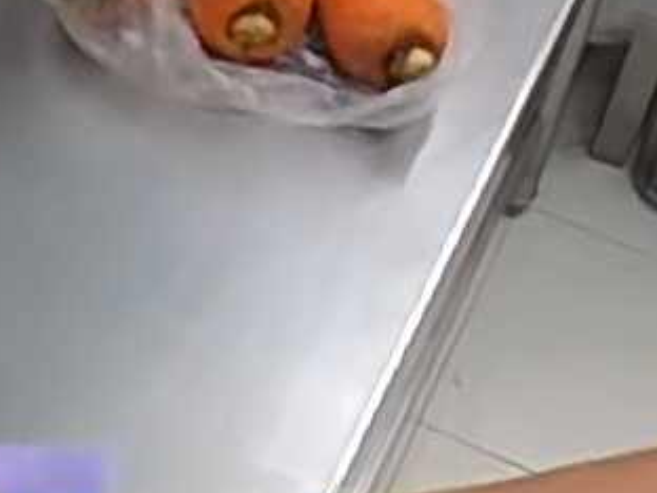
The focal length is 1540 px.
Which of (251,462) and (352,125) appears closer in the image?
(251,462)

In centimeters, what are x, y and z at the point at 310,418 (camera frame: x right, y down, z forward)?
(-0.7, 6.0, 54.9)

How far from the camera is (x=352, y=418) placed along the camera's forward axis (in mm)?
556

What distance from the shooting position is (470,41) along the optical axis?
2.063ft

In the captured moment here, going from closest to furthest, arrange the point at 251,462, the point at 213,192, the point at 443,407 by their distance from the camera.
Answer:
the point at 251,462, the point at 213,192, the point at 443,407

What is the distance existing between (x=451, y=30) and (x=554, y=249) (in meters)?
1.035

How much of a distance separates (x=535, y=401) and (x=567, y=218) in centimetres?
21.8

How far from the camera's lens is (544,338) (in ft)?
5.343

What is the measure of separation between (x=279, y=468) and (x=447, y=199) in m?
0.148

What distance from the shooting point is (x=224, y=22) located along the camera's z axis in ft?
2.004

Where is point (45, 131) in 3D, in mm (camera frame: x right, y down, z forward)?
(-111, -45, 600)

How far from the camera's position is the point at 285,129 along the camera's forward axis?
1.984 ft

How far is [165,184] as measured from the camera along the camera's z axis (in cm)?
59.3

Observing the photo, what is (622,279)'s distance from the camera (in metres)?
1.649

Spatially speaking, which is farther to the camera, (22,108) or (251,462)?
(22,108)

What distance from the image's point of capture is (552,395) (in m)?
1.562

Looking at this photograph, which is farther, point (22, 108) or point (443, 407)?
point (443, 407)

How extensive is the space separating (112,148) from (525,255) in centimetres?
106.8

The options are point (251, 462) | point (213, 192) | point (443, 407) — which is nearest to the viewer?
point (251, 462)

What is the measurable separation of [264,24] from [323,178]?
0.215 feet

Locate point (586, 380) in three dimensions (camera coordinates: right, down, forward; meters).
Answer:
(0.267, 0.137, 1.651)

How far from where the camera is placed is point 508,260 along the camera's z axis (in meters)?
1.615

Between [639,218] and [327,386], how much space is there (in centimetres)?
113.4
